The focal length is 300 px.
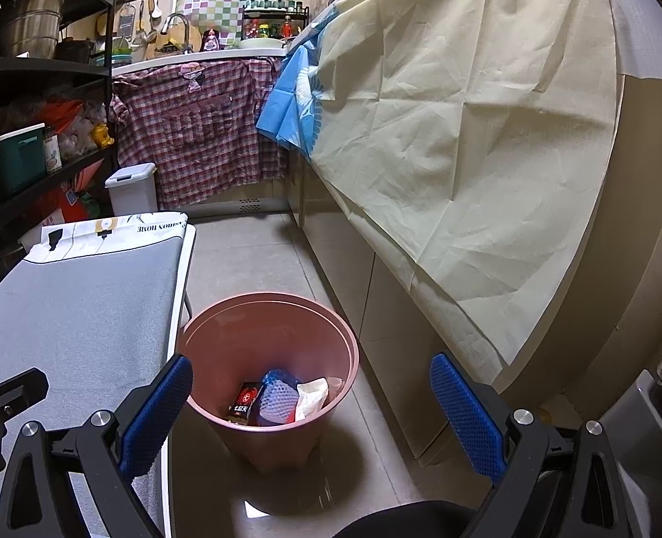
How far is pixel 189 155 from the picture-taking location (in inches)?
44.80

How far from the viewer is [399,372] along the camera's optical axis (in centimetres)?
45.6

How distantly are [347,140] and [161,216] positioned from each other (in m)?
0.445

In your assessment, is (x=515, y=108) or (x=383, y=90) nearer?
(x=515, y=108)

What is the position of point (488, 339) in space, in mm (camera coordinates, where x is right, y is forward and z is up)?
(107, 176, -47)

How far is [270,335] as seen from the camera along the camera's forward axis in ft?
1.629

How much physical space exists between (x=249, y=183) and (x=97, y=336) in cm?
114.5

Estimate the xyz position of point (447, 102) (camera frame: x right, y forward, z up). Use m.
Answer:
(0.107, 0.220, 0.149)

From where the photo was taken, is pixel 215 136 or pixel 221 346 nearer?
pixel 221 346

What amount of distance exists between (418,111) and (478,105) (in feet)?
0.316

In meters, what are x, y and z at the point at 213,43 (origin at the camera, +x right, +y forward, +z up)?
(-0.662, 1.261, 1.344)

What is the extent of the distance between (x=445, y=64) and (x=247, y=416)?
561 millimetres

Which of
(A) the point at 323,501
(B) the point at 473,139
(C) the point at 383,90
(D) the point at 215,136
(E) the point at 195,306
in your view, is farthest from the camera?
(D) the point at 215,136

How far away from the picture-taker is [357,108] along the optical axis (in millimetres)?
408

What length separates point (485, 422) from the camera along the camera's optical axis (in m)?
0.069

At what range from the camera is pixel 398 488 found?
438 millimetres

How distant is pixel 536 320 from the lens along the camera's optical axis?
0.458 feet

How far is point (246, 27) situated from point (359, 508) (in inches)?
83.66

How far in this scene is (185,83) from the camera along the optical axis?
96.5 cm

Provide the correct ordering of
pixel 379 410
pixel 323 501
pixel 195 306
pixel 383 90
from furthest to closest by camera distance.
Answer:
pixel 195 306 → pixel 379 410 → pixel 323 501 → pixel 383 90

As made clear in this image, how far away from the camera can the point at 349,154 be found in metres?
0.434

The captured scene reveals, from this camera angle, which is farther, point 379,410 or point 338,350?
point 379,410

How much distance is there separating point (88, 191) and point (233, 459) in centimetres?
120.8
